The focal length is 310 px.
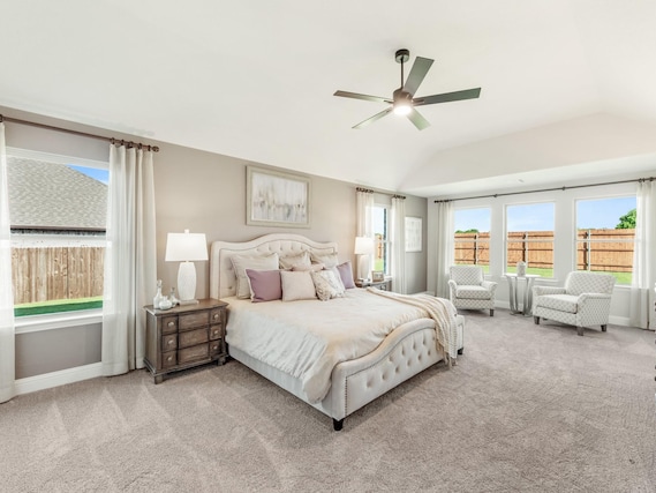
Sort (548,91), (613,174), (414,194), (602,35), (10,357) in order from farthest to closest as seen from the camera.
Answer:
(414,194)
(613,174)
(548,91)
(10,357)
(602,35)

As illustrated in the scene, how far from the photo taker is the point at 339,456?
6.40 ft

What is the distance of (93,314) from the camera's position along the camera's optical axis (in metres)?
3.25

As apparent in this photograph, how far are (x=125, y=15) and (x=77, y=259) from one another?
2.31 metres

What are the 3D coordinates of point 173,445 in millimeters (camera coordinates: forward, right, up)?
(2114, -1039, -1341)

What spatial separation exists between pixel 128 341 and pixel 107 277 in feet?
2.28

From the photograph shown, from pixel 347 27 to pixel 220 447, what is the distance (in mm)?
3238

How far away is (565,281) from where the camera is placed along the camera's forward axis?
5.34 metres

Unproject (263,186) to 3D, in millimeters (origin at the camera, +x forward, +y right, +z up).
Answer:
(4473, -925, 869)

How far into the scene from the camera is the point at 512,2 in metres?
2.15

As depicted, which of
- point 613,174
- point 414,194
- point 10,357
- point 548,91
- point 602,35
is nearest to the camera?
point 602,35

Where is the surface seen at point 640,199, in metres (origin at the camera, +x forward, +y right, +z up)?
(4.64, 4.99, 0.75)

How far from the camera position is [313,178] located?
5.07m

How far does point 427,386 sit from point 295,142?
11.1ft

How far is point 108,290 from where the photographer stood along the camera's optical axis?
127 inches

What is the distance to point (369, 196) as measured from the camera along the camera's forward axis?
19.2 feet

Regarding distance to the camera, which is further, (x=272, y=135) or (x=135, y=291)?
(x=272, y=135)

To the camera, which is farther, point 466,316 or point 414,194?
point 414,194

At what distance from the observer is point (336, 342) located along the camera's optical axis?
2285 mm

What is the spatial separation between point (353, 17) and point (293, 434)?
3.12 metres

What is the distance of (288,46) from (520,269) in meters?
5.44

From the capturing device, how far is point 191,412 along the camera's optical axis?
2509 millimetres

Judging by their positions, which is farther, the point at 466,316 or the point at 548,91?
the point at 466,316
